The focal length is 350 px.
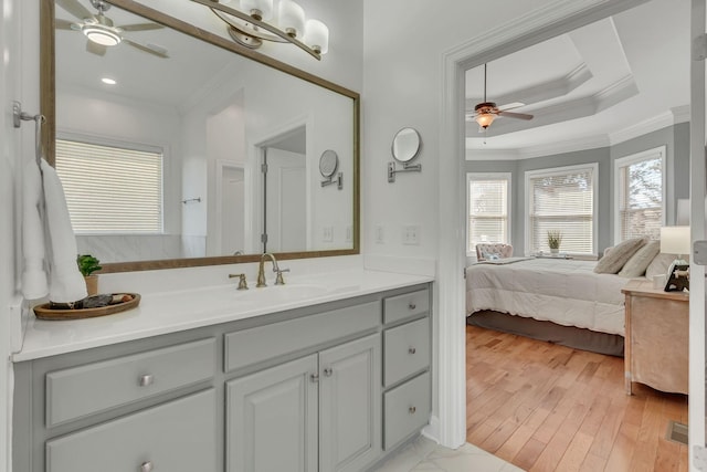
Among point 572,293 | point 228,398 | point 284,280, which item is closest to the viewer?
point 228,398

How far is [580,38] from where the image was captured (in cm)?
299

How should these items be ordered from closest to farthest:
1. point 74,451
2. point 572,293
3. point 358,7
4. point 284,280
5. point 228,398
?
point 74,451, point 228,398, point 284,280, point 358,7, point 572,293

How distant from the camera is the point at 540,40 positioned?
165 cm

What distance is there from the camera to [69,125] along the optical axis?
50.9 inches

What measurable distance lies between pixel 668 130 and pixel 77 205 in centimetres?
610

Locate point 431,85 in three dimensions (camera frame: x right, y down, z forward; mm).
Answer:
(435, -840, 1942)

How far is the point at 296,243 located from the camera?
2.03m

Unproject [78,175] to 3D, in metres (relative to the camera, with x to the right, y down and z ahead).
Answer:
(-1.04, -0.23, 1.32)

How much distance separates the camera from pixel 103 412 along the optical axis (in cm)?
90

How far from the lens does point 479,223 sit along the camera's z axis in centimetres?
674

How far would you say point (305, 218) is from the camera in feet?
6.82

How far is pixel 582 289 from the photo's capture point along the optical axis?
10.6ft

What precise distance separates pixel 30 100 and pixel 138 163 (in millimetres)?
389

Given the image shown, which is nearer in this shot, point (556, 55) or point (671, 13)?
point (671, 13)

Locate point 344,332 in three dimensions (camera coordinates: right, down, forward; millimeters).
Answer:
(-40, 408, 1477)

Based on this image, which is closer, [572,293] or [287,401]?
[287,401]

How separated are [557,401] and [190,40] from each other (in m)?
3.01

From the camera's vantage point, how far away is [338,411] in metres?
1.45

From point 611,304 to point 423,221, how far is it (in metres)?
2.26

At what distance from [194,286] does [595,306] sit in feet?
10.9

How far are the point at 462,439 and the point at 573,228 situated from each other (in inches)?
212

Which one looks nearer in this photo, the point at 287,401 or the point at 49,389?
the point at 49,389
